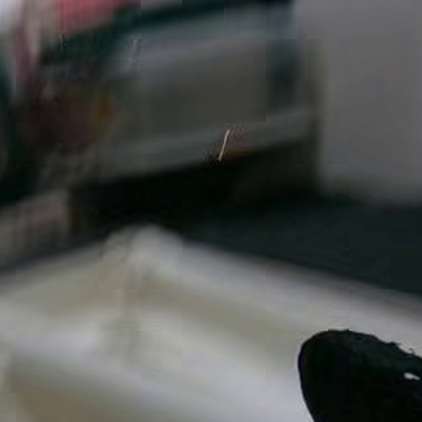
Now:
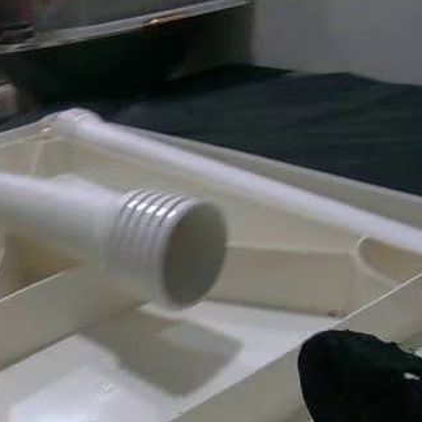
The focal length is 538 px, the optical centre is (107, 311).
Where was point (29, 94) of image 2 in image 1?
[89, 206]
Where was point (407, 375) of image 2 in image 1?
on the gripper
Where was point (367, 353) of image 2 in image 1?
on the gripper
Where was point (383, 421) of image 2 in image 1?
on the gripper
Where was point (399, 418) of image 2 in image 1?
on the gripper
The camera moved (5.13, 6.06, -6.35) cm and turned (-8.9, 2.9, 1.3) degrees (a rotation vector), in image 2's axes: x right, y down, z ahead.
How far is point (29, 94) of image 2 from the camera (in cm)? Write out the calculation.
Match in image 1: (89, 206)
Lens distortion: small
Without the rotation = (89, 206) rotated by (8.9, -2.9, -1.3) degrees = (57, 116)
Parallax in x = 57 - 29 = 28 px
Pixels from centre = 57 - 107 = -50 px
Depth = (focal length · move right - pixels from centre · move ahead) / parallax = (538 · 5.13 - (-50) · (-6.35)) / 28 = (2759.94 - 317.5) / 28 = 2442.44 / 28 = 87.2 cm
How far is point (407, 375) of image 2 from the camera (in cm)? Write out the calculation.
Match in image 1: it moves with the camera, so can't triangulate
Depth ≈ 7.3 cm
